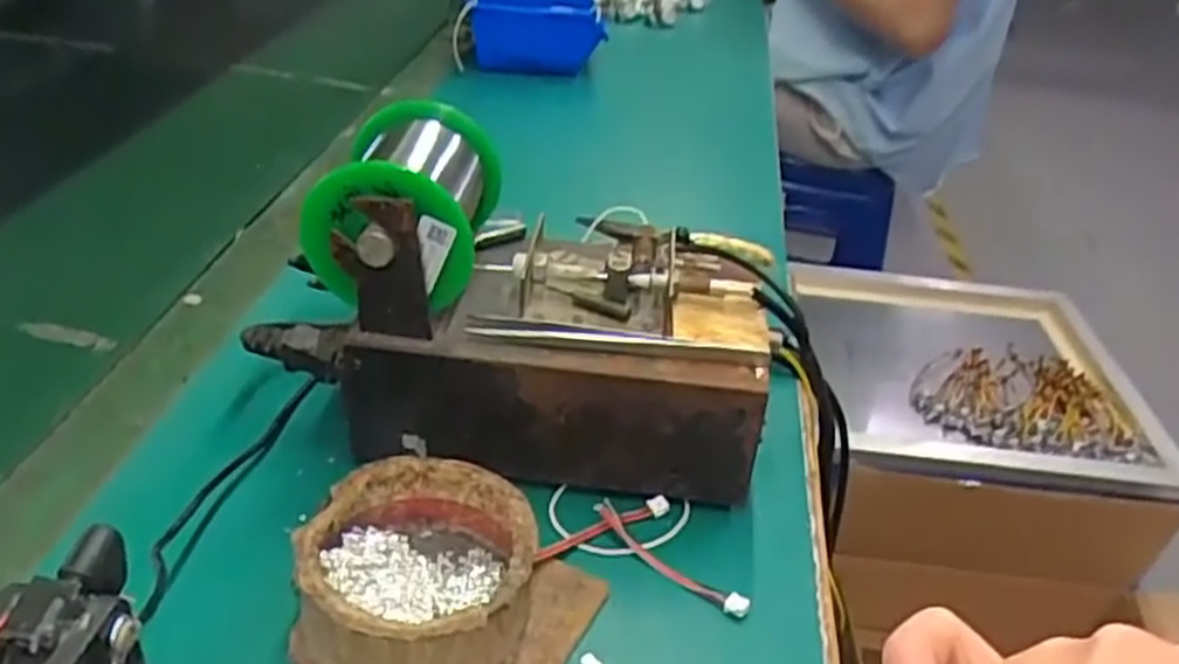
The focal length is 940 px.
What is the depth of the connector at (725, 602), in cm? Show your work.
Edges: (594, 508), (746, 614)
Actual size ≈ 7.7 cm
Apparent size = √((746 - 594)² + (614 - 508)²) = 185 px
Depth = focal length · actual size / apparent size = 940 · 7.7 / 185 = 39.1 cm
